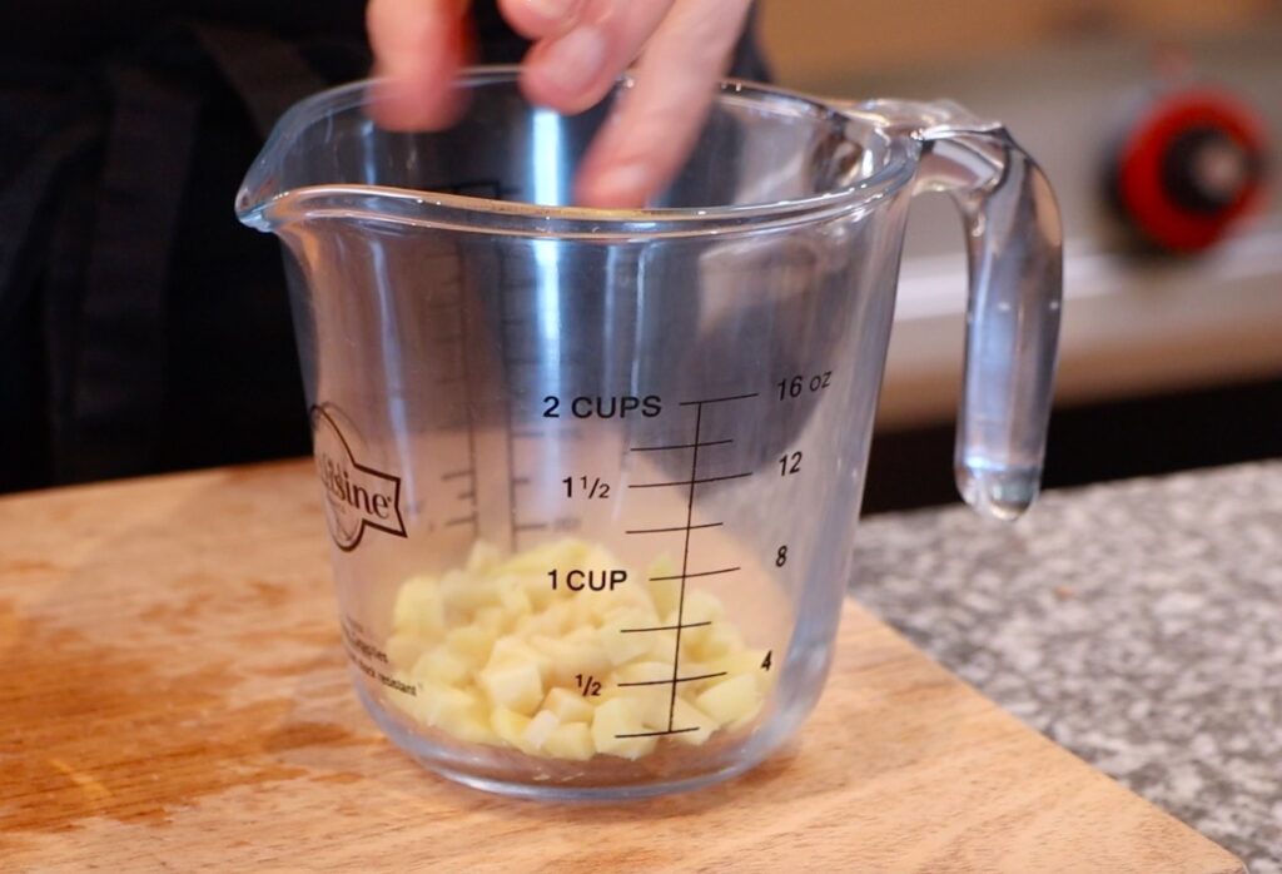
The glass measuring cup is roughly 14.2 centimetres across.
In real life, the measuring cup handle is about 7.4 centimetres long.
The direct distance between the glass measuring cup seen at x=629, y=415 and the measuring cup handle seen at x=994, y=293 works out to 7.7 centimetres.
